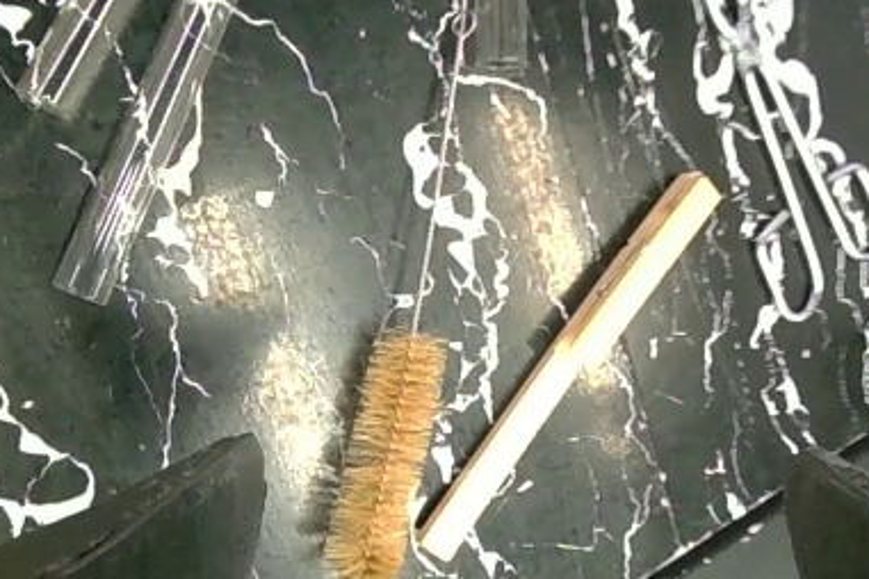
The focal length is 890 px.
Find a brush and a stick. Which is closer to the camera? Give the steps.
Brush: pixel (395, 416), depth ≈ 29.4 cm
Stick: pixel (680, 215), depth ≈ 34.3 cm
Compare the depths: 29.4 < 34.3
Answer: brush
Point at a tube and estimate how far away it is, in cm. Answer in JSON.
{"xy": [92, 267], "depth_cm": 25.7}
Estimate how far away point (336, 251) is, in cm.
29.6
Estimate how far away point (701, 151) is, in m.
0.365
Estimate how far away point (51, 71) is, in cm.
24.9
